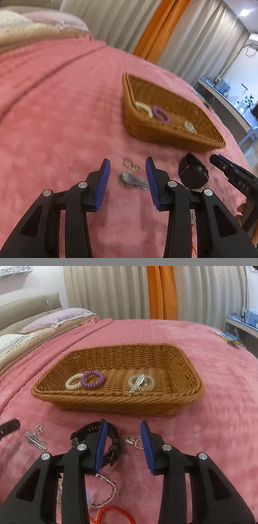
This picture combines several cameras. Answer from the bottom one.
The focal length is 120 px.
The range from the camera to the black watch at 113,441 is 5.4 in.
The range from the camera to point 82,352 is 11.7 in.
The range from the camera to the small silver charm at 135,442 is 6.1 in.
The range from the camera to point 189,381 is 6.7 in.
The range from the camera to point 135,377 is 9.0 in.
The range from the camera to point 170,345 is 10.2 in.
